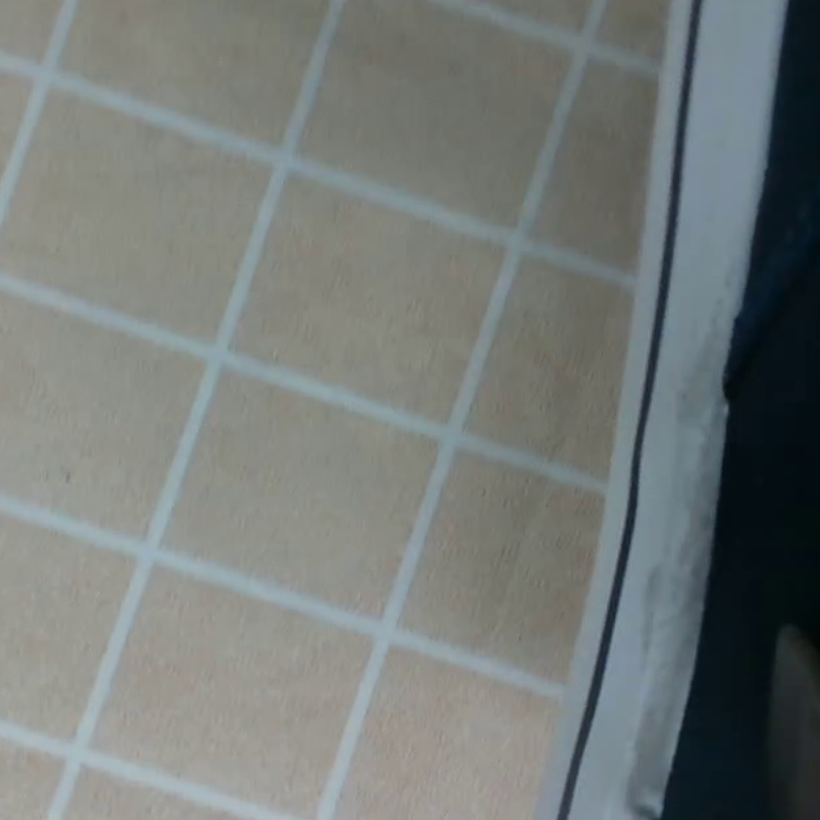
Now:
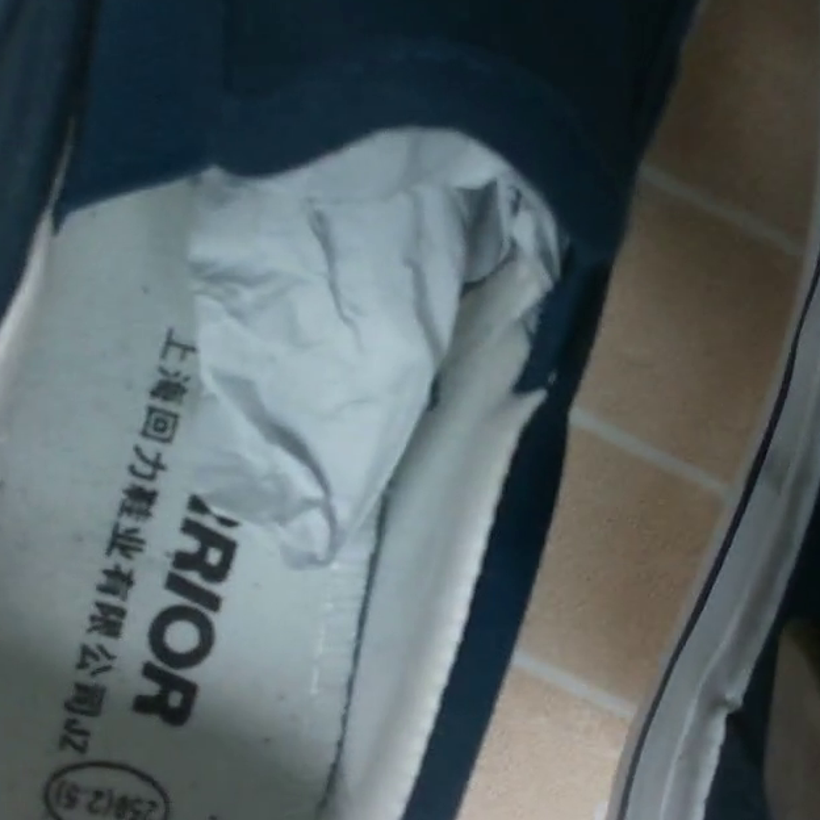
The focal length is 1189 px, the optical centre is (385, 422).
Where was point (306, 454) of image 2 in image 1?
hidden
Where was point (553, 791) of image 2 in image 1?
out of view
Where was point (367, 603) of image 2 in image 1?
out of view
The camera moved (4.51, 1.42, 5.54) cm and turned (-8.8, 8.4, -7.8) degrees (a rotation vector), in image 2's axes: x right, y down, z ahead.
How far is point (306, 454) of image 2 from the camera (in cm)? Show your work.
In image 1: hidden, so can't triangulate
Depth ≈ 15.3 cm
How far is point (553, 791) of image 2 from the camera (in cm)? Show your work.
In image 1: out of view, so can't triangulate
Depth ≈ 19.5 cm
